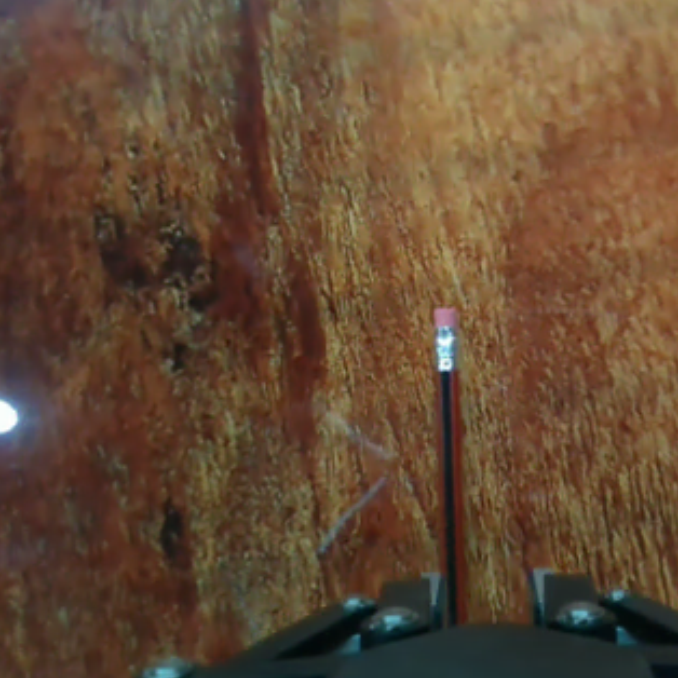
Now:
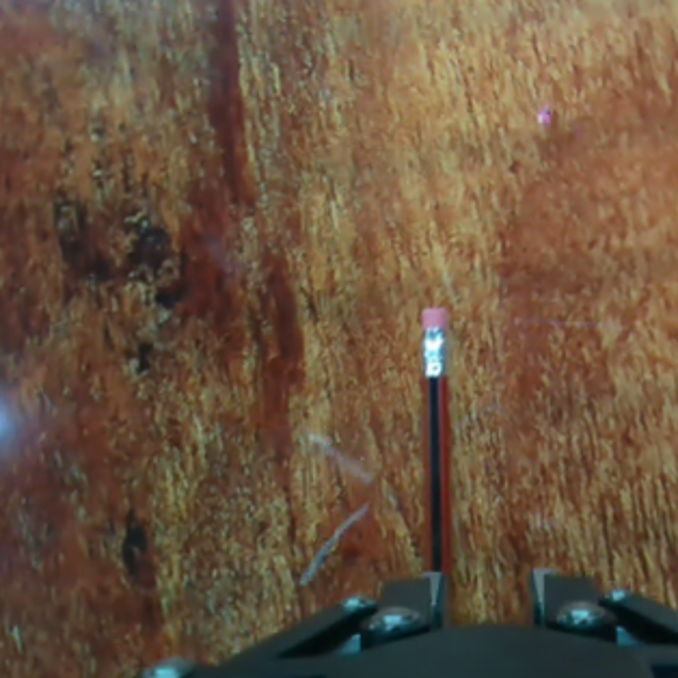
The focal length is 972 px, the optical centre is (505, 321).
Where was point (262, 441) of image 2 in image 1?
[288, 433]
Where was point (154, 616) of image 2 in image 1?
[190, 596]
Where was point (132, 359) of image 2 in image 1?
[168, 359]
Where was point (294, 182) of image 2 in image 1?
[315, 193]
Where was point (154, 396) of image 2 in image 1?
[188, 392]
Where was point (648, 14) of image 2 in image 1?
[637, 33]
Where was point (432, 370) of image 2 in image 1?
[444, 365]
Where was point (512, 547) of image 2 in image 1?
[520, 527]
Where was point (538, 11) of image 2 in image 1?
[536, 33]
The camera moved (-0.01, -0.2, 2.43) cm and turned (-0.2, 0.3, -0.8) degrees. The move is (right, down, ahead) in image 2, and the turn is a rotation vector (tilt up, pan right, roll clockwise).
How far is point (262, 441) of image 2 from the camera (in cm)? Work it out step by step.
Match in image 1: (288, 433)
Lens distortion: small
With the camera's turn undone = (288, 433) rotated by (0.2, -0.3, 0.8) degrees = (281, 427)
Disparity in x = 281 − 262 = 19 px
Pixels from centre = 281 − 505 = -224 px
Depth = (focal length × move right − pixels from centre × move ahead) / disparity = (972 × (-0.01) − (-224) × 2.43) / 19 = (-9.72 − (-544.32)) / 19 = 534.6 / 19 = 28.1 cm
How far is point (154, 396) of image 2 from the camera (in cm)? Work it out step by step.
Match in image 1: (188, 392)
Lens distortion: small
With the camera's turn undone = (188, 392) rotated by (0.2, -0.3, 0.8) degrees = (181, 384)
Disparity in x = 181 − 154 = 27 px
Pixels from centre = 181 − 505 = -324 px
Depth = (focal length × move right − pixels from centre × move ahead) / disparity = (972 × (-0.01) − (-324) × 2.43) / 27 = (-9.72 − (-787.32)) / 27 = 777.6 / 27 = 28.8 cm
